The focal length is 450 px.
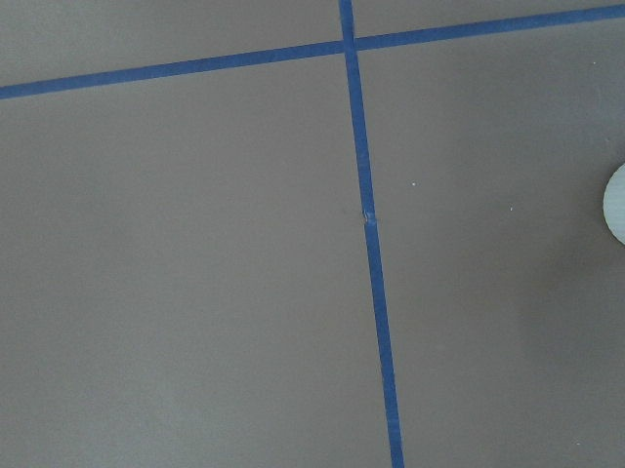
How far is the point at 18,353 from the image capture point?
37.4cm

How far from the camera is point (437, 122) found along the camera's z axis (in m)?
0.354

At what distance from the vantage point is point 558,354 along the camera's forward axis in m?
0.361

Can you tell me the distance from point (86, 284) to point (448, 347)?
0.975 feet

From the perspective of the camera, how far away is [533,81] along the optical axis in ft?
1.149

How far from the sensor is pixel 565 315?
1.178ft

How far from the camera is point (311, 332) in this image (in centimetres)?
36.6

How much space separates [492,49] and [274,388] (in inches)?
12.53

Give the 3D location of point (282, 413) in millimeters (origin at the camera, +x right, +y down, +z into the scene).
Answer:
(-25, 145, 370)

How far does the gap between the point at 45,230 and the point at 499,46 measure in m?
0.389

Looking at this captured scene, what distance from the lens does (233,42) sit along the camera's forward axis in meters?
0.356

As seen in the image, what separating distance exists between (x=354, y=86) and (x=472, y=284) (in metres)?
0.182

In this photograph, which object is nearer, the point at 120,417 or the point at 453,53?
the point at 453,53

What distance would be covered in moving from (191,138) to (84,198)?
0.328ft

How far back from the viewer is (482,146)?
354 mm

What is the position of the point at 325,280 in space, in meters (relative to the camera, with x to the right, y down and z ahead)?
(0.010, 0.035, 0.363)

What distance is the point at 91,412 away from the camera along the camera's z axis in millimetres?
375

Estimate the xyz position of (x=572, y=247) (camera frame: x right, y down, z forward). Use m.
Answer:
(0.204, 0.008, 0.356)

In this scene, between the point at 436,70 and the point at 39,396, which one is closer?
the point at 436,70

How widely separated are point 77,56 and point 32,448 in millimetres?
327
